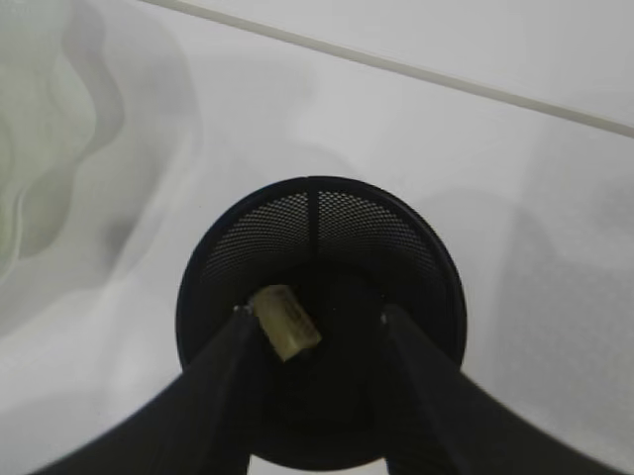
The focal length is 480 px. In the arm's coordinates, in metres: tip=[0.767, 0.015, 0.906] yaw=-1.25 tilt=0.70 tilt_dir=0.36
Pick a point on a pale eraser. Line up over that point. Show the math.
Pale eraser: pixel (286, 320)
Where the gripper would land: (318, 335)
Error right in the image ~ -0.015 m
Error up in the image ~ 0.007 m
Image right, in the arm's axes = (cos(yaw), sin(yaw)) = (cos(-1.25), sin(-1.25)) = (0.315, -0.949)
Image up, in the arm's axes = (-sin(yaw), cos(yaw)) = (0.949, 0.315)
Move = error right * image right + error up * image up = -0.015 * (0.315, -0.949) + 0.007 * (0.949, 0.315) = (0.002, 0.016) m
Target = tip + move = (0.767, 0.015) + (0.002, 0.016) = (0.769, 0.031) m
Distance to move = sqrt(0.002**2 + 0.016**2) = 0.016 m
Lined up already (within 0.02 m)? 0.016 < 0.02, so yes
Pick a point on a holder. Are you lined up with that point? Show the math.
Holder: pixel (317, 192)
Where the gripper would land: (318, 335)
Error right in the image ~ 0.001 m
Error up in the image ~ 0.043 m
Image right, in the arm's axes = (cos(yaw), sin(yaw)) = (cos(-1.25), sin(-1.25)) = (0.315, -0.949)
Image up, in the arm's axes = (-sin(yaw), cos(yaw)) = (0.949, 0.315)
Move = error right * image right + error up * image up = 0.001 * (0.315, -0.949) + 0.043 * (0.949, 0.315) = (0.041, 0.013) m
Target = tip + move = (0.767, 0.015) + (0.041, 0.013) = (0.808, 0.028) m
Distance to move = sqrt(0.041**2 + 0.013**2) = 0.043 m
Lined up (within 0.02 m)? 0.043 >= 0.02, so no
